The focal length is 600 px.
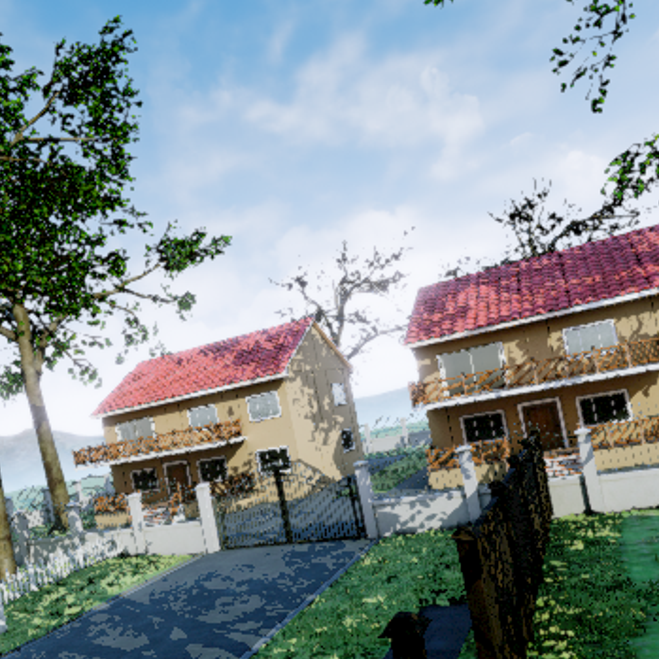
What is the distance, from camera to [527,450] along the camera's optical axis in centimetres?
1460

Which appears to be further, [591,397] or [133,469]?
[133,469]

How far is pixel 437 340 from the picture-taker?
93.4ft

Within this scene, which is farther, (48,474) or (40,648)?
(48,474)

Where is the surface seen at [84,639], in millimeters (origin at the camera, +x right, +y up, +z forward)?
(-6046, -7633, 13639)

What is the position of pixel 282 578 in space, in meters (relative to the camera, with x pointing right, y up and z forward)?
(-1.35, -7.03, 16.08)

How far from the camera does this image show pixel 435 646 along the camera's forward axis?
32.2 ft

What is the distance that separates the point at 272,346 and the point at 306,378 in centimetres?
270

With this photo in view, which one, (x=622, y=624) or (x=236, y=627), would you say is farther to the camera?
(x=236, y=627)

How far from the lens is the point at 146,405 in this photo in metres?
34.5

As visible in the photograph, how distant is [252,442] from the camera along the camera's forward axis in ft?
107

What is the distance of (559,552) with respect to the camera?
13.6 metres

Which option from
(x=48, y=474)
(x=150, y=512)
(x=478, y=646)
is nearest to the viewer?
(x=478, y=646)

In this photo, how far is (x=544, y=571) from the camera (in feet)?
41.5

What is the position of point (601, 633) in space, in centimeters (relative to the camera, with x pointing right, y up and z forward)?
(423, -480, 920)

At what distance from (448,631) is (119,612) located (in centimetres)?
963

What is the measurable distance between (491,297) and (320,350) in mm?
11718

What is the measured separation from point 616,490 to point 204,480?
23.0 m

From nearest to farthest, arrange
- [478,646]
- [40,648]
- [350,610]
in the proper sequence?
[478,646]
[350,610]
[40,648]

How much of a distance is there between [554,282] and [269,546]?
58.9 ft

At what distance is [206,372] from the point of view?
115 feet

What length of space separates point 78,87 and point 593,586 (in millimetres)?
25659

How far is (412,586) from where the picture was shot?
43.1 ft
